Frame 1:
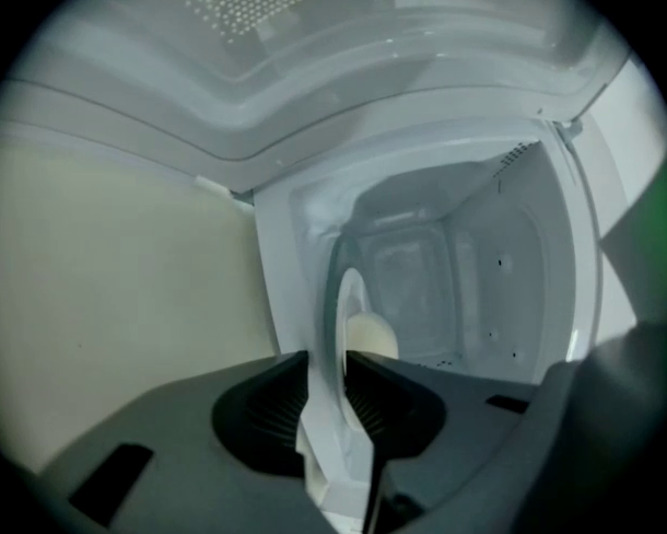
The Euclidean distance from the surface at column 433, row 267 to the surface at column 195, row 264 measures 35 centimeters.
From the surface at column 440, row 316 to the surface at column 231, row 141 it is 38 centimeters.
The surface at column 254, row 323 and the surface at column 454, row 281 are 33 centimeters apart.
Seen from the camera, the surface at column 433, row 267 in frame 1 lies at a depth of 29 centimeters.
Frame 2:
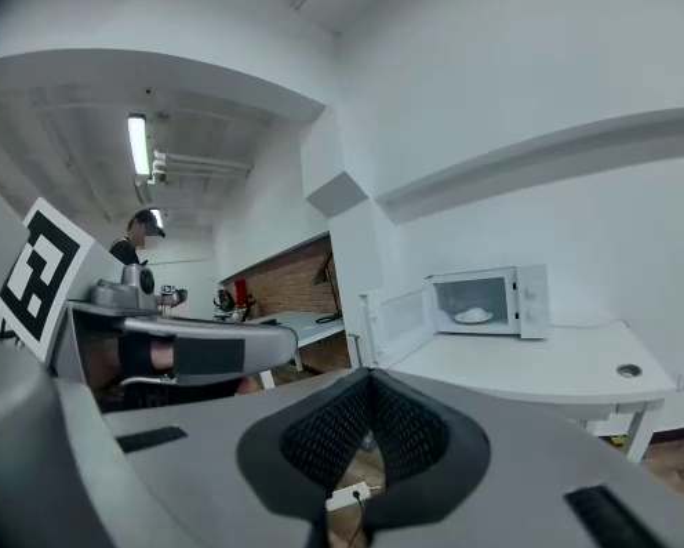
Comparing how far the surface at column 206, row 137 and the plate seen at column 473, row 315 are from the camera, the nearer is the plate seen at column 473, row 315.
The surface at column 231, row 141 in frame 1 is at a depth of 6 centimeters.
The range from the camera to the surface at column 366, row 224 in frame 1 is 28 centimeters.
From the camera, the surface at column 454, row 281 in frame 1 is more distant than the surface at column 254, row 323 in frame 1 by 15 centimeters.
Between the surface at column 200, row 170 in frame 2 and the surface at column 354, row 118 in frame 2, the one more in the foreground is the surface at column 354, row 118 in frame 2.
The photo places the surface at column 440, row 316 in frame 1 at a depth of 29 centimeters.
